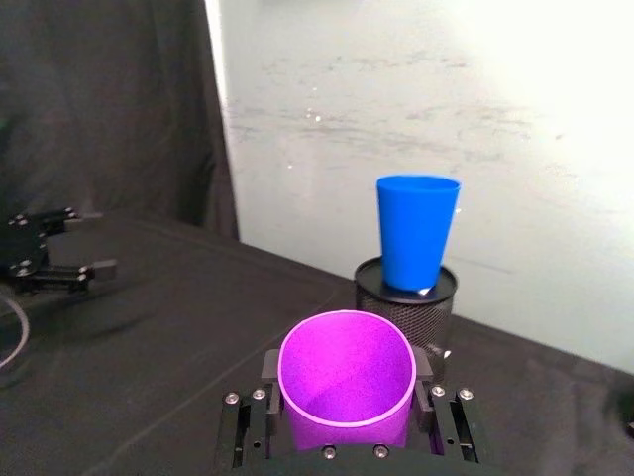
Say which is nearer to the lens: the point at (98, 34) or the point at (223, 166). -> the point at (98, 34)
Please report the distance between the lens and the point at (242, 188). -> roughly 106.6 centimeters
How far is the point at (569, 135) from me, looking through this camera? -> roughly 54.8 centimeters
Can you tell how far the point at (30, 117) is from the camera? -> roughly 71.9 centimeters
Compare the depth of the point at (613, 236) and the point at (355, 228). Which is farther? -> the point at (355, 228)
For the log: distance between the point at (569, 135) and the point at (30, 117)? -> roughly 91.1 centimeters
